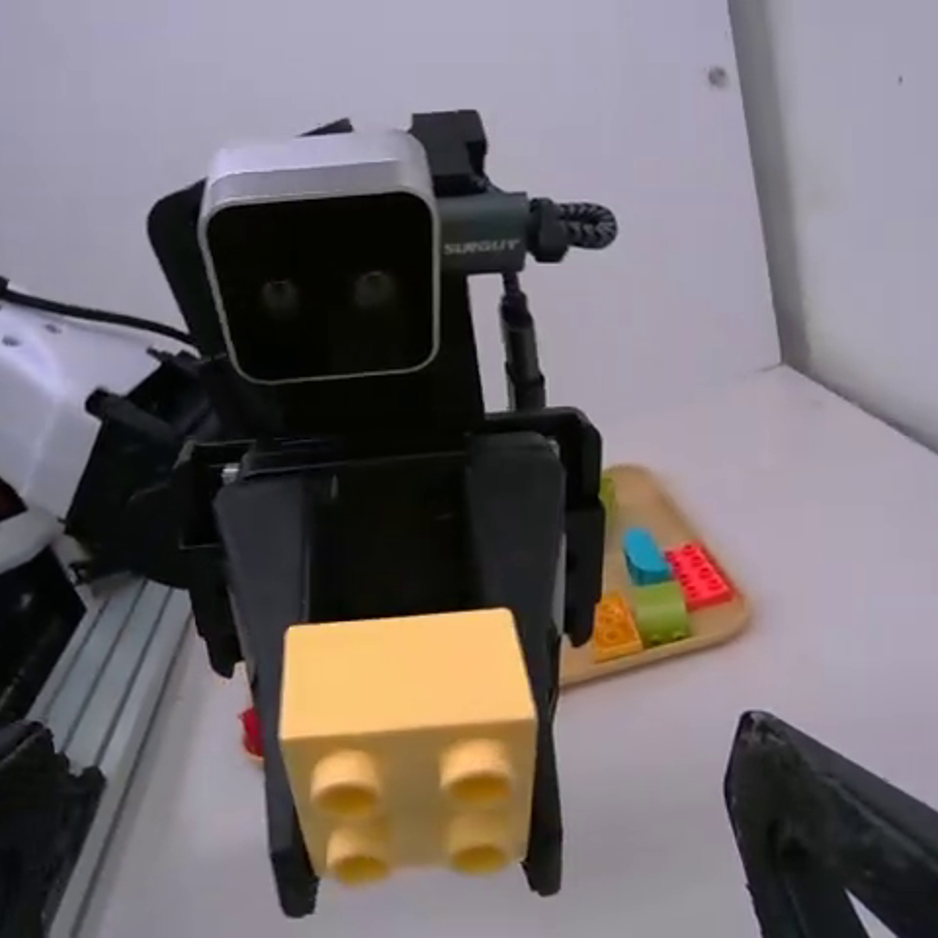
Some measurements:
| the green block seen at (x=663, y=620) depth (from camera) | 51.8 centimeters |
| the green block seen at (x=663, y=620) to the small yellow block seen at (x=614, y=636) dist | 3.4 centimeters |
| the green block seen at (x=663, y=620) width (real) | 3.3 centimeters |
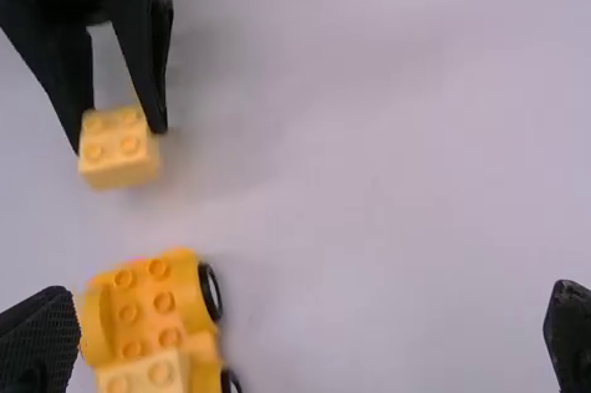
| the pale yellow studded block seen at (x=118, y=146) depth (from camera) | 22.4 centimeters |
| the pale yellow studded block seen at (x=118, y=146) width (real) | 3.5 centimeters |
